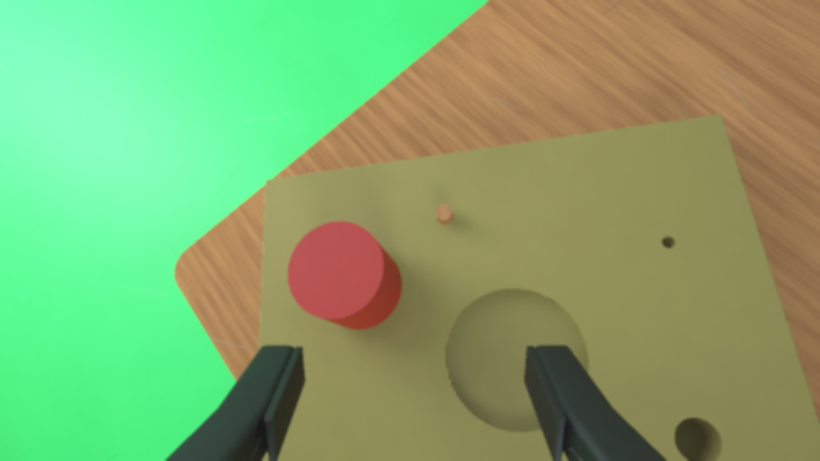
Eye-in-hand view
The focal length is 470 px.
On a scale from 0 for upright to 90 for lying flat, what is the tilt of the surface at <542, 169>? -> approx. 90°
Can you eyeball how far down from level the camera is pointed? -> approx. 69°
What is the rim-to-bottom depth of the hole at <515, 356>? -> approx. 4 millimetres
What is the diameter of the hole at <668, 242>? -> approx. 5 millimetres
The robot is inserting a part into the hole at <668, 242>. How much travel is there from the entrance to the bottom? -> approx. 5 millimetres
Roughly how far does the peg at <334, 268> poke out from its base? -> approx. 32 millimetres
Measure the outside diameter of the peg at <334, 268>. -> approx. 35 millimetres
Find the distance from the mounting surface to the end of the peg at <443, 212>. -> approx. 6 millimetres
